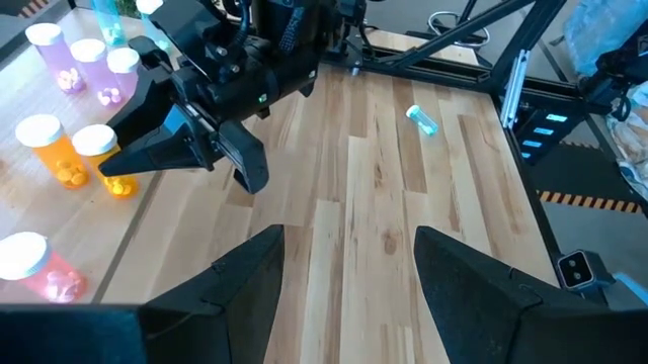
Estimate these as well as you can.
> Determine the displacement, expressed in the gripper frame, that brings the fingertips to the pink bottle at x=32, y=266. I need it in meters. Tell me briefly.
Go 0.174m left, 0.049m down and 0.058m forward.
